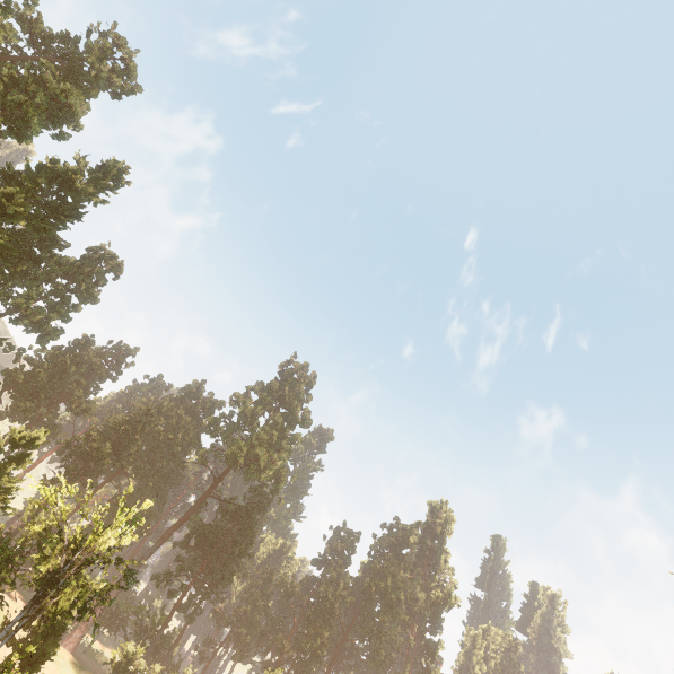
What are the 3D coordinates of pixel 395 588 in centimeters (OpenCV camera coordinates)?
(1201, 5104, 7277)

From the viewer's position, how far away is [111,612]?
55.3m

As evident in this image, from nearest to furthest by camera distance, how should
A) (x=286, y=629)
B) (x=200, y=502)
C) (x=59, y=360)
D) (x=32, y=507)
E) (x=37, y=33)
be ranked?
(x=32, y=507), (x=37, y=33), (x=59, y=360), (x=200, y=502), (x=286, y=629)

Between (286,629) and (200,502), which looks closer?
(200,502)

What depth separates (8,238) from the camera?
115 feet

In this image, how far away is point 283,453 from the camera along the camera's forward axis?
63.8 metres

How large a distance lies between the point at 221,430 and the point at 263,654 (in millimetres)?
41289

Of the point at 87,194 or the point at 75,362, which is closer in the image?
the point at 87,194

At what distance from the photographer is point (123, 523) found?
89.9 ft

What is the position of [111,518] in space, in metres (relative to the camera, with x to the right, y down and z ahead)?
(-38.31, 31.05, 62.48)

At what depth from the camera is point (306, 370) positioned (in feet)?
261

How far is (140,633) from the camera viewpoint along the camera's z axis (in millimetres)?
51708

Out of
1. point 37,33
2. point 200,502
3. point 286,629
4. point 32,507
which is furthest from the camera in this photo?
point 286,629

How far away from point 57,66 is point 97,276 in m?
23.9

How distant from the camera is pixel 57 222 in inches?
1521

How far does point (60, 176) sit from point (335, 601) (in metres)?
73.5

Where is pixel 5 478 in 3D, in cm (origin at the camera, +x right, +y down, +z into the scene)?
(-2608, 1116, 2912)

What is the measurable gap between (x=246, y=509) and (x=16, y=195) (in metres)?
52.5

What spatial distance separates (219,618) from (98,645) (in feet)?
65.0

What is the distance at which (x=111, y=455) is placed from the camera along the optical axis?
5331 cm

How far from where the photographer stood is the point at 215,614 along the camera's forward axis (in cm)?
6260

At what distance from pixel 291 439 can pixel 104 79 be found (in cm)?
5939
